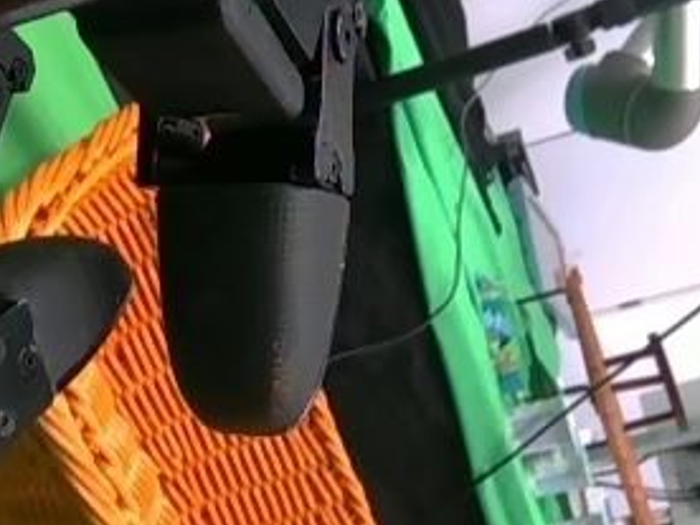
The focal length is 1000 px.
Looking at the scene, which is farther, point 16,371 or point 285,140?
point 285,140

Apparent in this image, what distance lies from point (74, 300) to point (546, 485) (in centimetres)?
102.0

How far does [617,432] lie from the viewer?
1232mm

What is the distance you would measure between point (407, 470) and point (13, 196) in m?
0.790

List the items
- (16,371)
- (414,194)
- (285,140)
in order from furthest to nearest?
(414,194), (285,140), (16,371)

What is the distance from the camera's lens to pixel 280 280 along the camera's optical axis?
150 mm

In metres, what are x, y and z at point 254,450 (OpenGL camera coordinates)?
(-0.046, -0.088, -0.471)

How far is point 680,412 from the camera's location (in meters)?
1.350

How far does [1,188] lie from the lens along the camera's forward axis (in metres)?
0.406

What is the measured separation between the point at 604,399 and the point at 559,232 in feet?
2.801

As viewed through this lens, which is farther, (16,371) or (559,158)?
(559,158)

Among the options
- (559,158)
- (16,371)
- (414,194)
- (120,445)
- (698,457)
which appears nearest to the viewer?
(16,371)

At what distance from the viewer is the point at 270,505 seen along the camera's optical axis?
47.3 cm

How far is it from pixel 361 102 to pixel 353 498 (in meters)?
0.470

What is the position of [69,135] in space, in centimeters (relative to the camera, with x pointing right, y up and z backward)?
(-13.8, 6.2, -47.4)

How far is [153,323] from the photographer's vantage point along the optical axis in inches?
17.49

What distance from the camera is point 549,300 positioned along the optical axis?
164.9 cm

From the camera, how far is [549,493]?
3.581 ft

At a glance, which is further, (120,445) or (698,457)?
(698,457)

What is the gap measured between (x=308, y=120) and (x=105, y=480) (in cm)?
15.9

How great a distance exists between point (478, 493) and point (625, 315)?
1.193 m

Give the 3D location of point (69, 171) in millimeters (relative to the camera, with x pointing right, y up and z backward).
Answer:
(-92, 30, -316)

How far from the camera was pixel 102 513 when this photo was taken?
26.9cm
